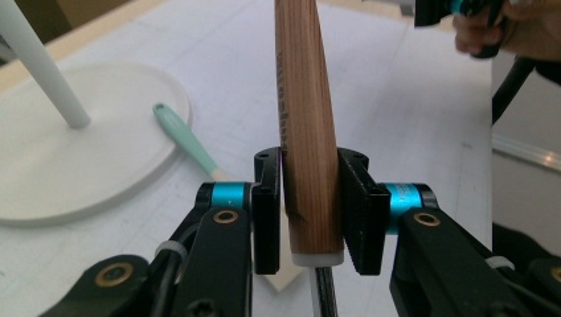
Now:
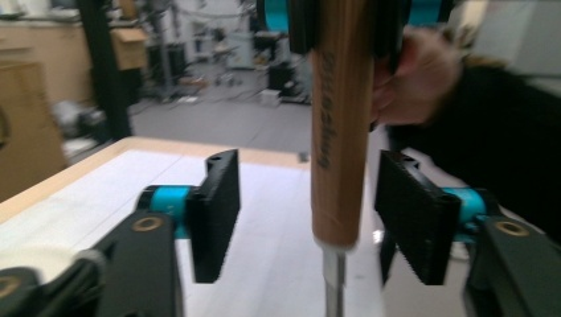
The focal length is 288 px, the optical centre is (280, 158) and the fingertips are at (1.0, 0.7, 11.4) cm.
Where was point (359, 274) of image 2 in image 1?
[466, 142]
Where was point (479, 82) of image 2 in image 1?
out of view
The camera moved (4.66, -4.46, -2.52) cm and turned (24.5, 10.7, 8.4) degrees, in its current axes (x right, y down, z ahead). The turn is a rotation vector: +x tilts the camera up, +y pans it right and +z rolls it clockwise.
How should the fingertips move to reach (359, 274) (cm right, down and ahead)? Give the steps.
In image 1: (466, 142)
Lens distortion: small
Corrected for the turn = (466, 142) rotated by (-24.5, -10.7, -8.4) degrees = (409, 243)
Disparity in x = 409 - 359 = 50 px
Pixels from centre = 409 - 280 = 129 px
Depth = (focal length × move right - pixels from centre × move ahead) / disparity = (288 × 4.66 - 129 × (-2.52)) / 50 = (1342.08 - (-325.08)) / 50 = 1667.16 / 50 = 33.3 cm
Right of the camera = (x - centre x) × depth / focal length = (359 - 280) × 33.3 / 288 = 9.1 cm
Down from the camera = (y - centre y) × depth / focal length = (274 - 158) × 33.3 / 288 = 13.4 cm
From the fingertips = (right, down, depth) - fingertips = (9.1, 13.4, 33.3) - (1.0, 0.7, 11.4) = (8.1, 12.7, 21.9) cm
Between the fingers? no
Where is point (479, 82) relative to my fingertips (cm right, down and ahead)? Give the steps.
In image 1: out of view, so can't triangulate
Estimated depth ≈ 23.0 cm
Right of the camera ≈ 16.1 cm
Down from the camera ≈ -6.1 cm
From the fingertips = (right, down, depth) - fingertips = (16.1, -6.1, 23.0) - (1.0, 0.7, 11.4) = (15.1, -6.8, 11.6) cm
Between the fingers? no
